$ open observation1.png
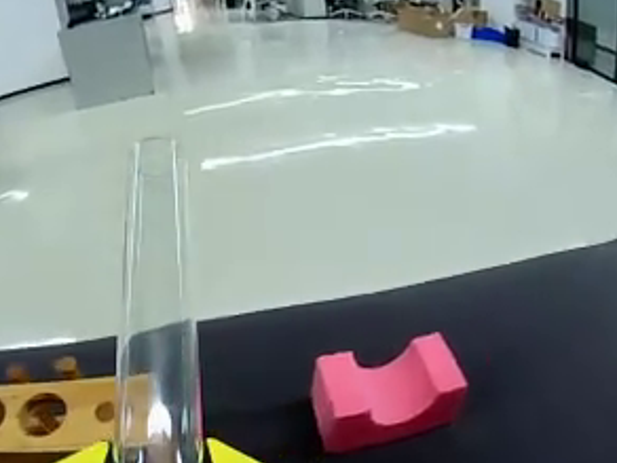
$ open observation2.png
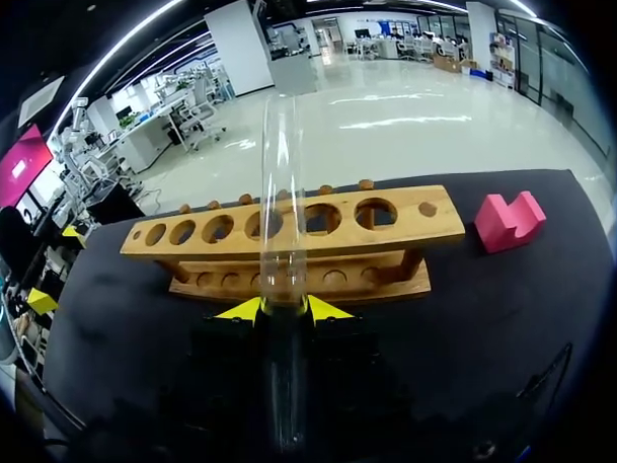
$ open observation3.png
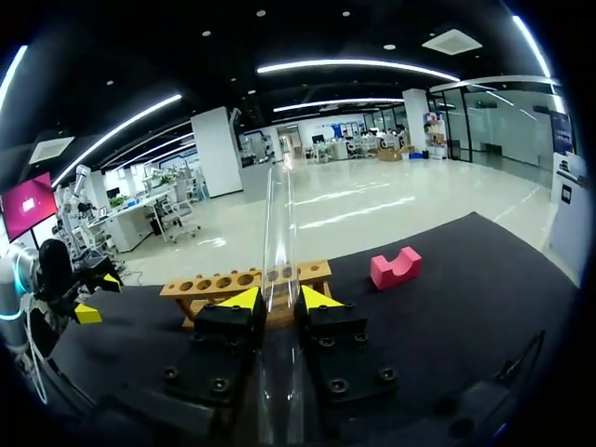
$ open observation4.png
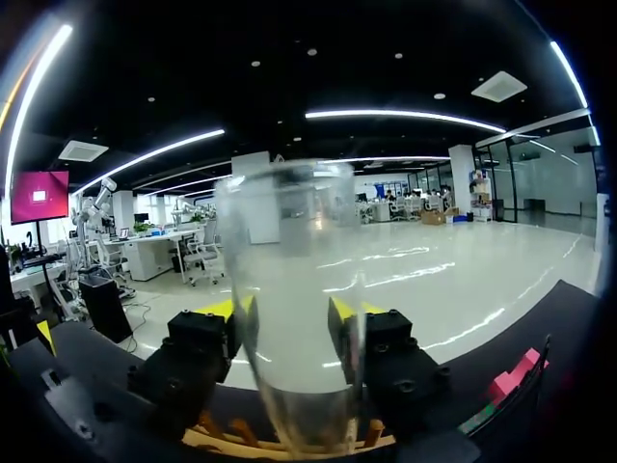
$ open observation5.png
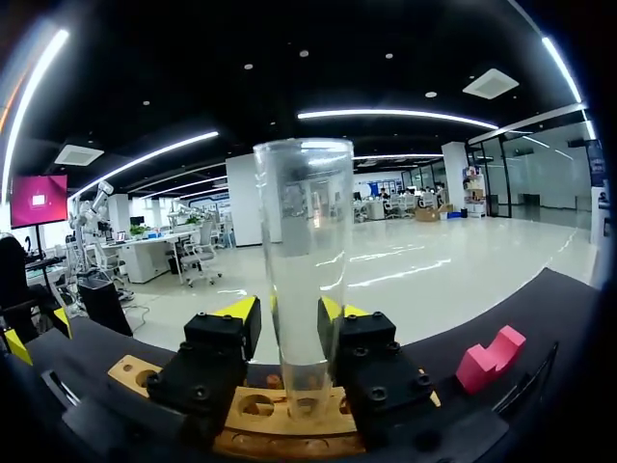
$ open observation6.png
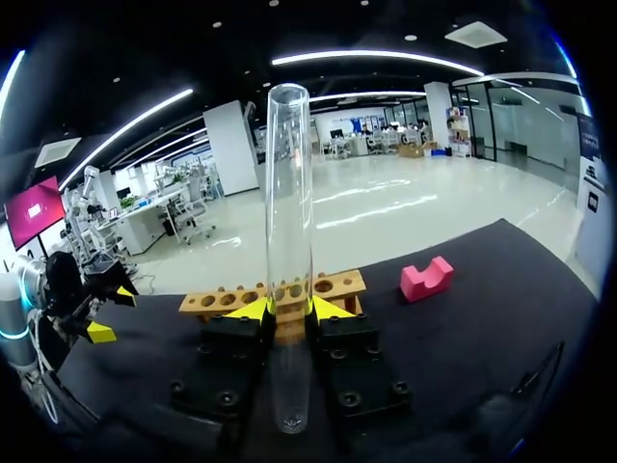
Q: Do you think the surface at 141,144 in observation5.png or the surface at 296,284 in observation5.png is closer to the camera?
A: The surface at 296,284 in observation5.png
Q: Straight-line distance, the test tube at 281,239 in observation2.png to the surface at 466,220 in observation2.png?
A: 0.20 m
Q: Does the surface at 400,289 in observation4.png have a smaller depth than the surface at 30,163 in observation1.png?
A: Yes
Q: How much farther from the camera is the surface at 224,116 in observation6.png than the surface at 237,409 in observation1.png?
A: 4.01 m
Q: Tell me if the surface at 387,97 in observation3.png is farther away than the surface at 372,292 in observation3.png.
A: Yes
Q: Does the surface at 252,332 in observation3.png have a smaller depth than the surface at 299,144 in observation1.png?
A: Yes
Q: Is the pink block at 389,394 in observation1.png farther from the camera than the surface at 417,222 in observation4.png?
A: No
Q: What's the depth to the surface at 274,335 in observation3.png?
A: 0.09 m
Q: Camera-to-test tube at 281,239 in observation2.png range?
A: 0.09 m
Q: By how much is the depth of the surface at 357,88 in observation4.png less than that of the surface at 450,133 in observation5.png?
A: 1.51 m
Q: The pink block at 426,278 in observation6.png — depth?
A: 0.26 m
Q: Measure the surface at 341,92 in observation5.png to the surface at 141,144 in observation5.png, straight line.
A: 3.83 m
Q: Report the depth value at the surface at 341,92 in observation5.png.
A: 2.77 m
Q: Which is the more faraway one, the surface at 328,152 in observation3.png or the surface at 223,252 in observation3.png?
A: The surface at 328,152 in observation3.png
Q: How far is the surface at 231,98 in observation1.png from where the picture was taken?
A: 3.32 m
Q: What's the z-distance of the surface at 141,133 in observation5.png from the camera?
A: 2.59 m
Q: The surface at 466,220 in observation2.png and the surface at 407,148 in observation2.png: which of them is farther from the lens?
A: The surface at 407,148 in observation2.png
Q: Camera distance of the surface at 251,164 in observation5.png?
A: 4.82 m
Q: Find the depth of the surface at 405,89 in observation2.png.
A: 2.64 m
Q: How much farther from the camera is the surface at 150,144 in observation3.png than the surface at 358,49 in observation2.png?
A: 0.79 m
